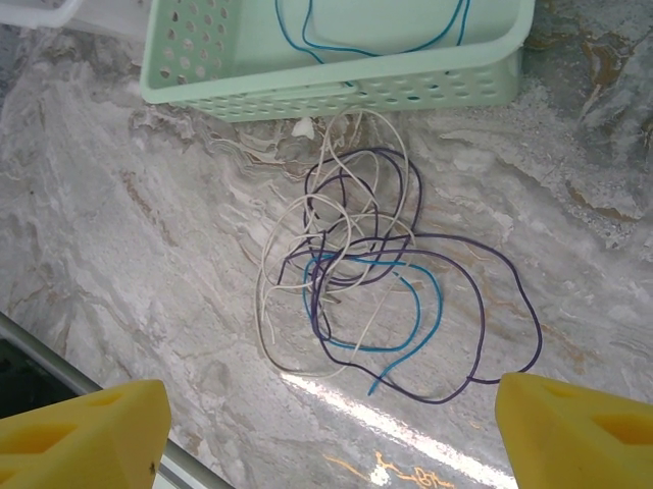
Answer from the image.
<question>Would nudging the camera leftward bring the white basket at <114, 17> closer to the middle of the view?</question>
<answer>yes</answer>
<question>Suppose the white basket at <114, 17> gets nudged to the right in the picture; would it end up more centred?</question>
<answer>yes</answer>
